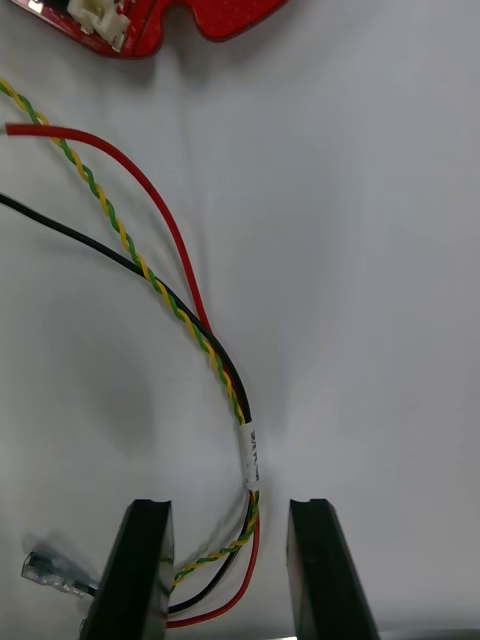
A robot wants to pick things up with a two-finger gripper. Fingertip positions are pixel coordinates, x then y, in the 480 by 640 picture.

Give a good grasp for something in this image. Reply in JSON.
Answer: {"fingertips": [[171, 571], [246, 598]]}

